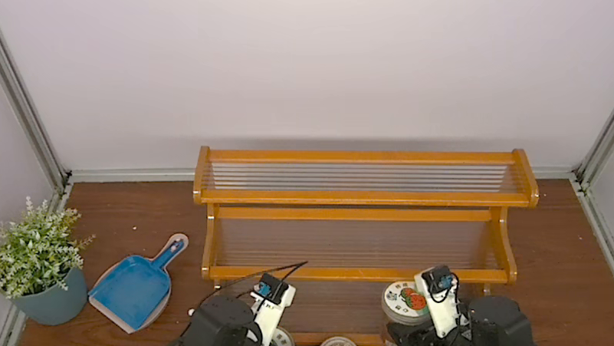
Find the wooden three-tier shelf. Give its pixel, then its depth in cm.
(328, 220), 97.4 cm
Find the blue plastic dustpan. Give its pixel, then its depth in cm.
(132, 291), 104.8 cm
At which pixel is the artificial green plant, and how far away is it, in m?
(34, 252), 0.890 m
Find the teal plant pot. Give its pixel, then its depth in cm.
(60, 304), 91.5 cm
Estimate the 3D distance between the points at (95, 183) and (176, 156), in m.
0.505
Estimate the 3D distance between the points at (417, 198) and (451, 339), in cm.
20.0
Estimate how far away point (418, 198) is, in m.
0.792
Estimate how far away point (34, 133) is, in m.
1.153
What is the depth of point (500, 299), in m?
0.679
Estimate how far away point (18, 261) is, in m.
0.884
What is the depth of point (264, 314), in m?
0.721
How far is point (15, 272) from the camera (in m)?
0.888
